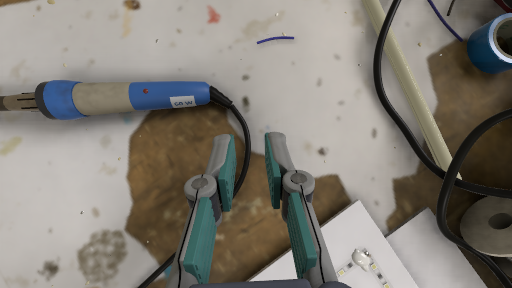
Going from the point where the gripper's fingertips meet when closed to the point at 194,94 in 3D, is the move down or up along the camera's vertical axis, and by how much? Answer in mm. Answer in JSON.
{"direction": "up", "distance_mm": 49}

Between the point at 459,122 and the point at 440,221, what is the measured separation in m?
0.09

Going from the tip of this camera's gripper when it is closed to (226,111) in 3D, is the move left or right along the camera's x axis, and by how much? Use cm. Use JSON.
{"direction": "left", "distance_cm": 2.2}

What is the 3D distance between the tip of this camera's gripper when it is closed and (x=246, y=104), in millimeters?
68

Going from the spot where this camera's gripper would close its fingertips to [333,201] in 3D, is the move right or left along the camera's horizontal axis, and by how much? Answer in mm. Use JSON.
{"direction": "right", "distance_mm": 68}

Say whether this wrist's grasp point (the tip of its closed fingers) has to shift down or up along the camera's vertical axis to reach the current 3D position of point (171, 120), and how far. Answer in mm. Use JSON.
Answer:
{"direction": "up", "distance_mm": 31}

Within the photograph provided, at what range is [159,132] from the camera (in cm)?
18.5

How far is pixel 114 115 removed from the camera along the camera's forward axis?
0.19 m

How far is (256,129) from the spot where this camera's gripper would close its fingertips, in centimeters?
5.4

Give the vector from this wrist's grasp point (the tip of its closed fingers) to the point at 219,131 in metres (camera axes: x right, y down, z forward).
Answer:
(-0.027, -0.022, 0.049)

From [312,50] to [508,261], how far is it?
0.722ft

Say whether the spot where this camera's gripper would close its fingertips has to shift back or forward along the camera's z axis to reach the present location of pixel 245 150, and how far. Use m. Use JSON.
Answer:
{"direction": "forward", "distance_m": 0.043}

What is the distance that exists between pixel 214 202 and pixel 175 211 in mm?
94

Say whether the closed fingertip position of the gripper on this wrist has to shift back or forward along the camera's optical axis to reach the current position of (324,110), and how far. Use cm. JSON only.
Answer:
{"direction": "forward", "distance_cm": 5.0}

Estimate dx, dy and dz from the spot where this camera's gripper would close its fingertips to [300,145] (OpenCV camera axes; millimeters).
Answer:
(41, -10, 48)

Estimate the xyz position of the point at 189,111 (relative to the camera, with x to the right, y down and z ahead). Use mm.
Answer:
(-57, -28, 186)

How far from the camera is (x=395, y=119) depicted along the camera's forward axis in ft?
0.59

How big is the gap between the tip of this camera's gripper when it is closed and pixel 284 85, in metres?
0.09

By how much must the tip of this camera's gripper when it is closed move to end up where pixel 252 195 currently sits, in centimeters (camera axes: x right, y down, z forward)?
(0.1, 3.2, 4.4)

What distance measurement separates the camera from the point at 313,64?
0.19m
